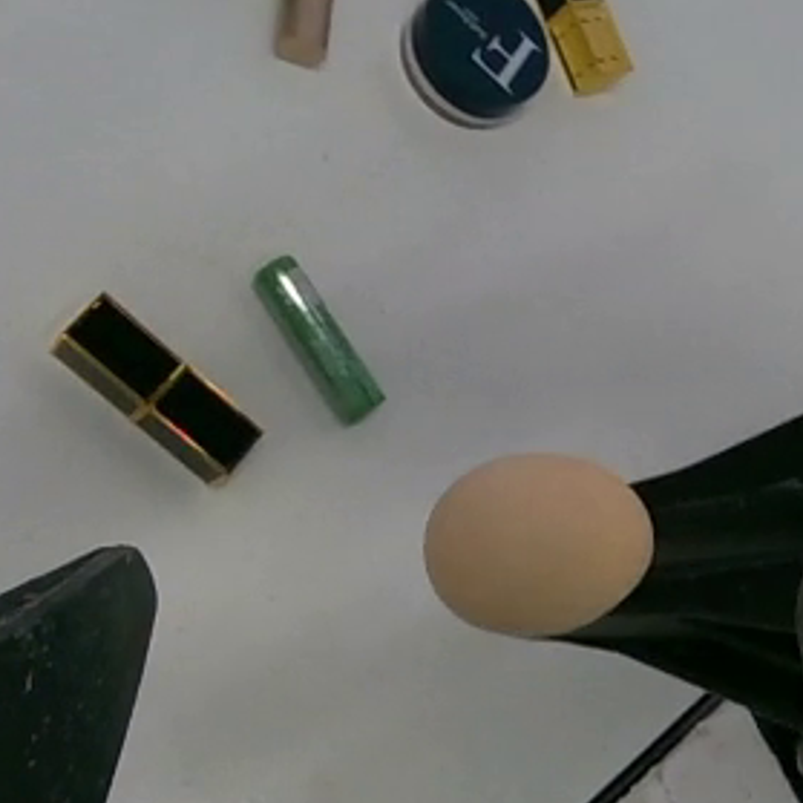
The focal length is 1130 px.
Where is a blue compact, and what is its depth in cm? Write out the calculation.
Location: (473, 47)
Opposite edges: (425, 1), (525, 101)
Apparent size = sqrt((525 - 425)^2 + (101 - 1)^2) = 141 px
Real size ≈ 5.9 cm
Distance from the camera = focal length * real size / apparent size = 1130 * 5.9 / 141 = 47.3 cm
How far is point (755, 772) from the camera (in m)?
0.52
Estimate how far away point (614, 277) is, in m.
0.53
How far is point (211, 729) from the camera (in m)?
0.39
